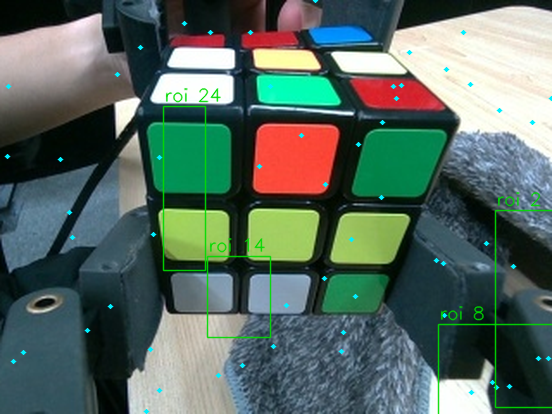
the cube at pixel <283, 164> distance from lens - 7.1 cm.
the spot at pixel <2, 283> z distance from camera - 32.7 cm.
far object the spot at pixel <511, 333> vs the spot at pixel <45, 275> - The spot at pixel <45, 275>.
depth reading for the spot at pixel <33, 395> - 4.5 cm.
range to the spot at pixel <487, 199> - 16.6 cm.
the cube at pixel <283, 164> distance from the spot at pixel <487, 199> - 13.0 cm.
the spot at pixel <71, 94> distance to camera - 25.6 cm.
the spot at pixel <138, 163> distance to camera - 32.6 cm.
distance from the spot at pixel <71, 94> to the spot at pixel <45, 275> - 15.7 cm.
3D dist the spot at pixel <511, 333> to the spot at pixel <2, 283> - 39.7 cm.
